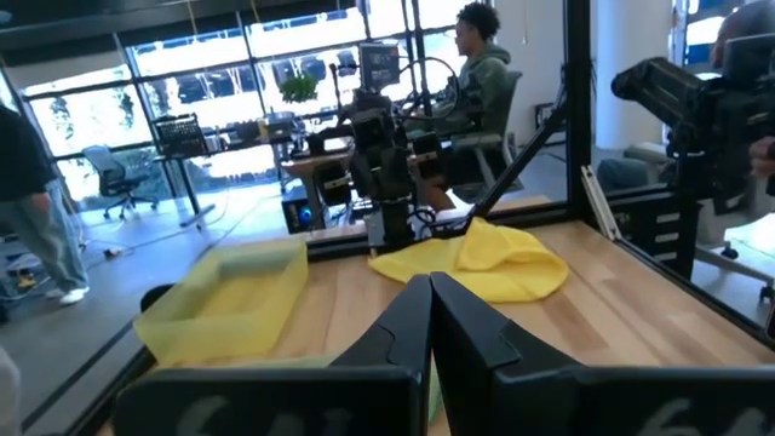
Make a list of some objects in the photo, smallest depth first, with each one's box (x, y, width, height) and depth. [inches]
wooden desk: [272, 223, 503, 144], 19.7 in
yellow cloth: [369, 218, 199, 85], 25.5 in
yellow translucent bin: [134, 239, 174, 128], 26.7 in
green hanging plant: [280, 74, 38, 29], 120.7 in
office chair: [82, 145, 77, 74], 165.0 in

